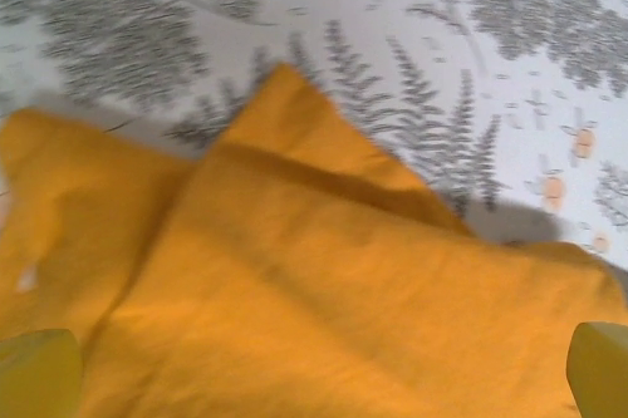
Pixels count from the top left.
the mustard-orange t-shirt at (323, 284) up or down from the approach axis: down
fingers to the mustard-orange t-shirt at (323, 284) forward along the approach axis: 7.1 cm
